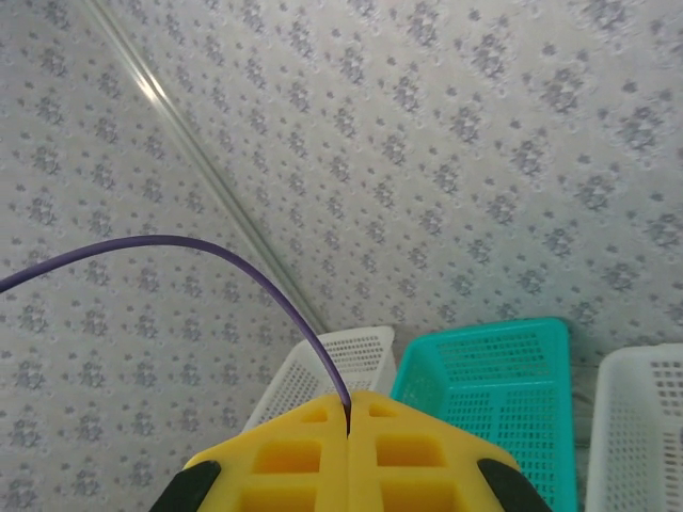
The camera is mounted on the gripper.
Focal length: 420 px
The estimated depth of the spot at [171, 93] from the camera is 32 in.
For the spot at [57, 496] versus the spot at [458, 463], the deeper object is the spot at [57, 496].
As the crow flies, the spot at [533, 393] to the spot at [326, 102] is 22 in.
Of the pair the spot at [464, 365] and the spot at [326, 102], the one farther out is the spot at [464, 365].
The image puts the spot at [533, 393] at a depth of 26 in.
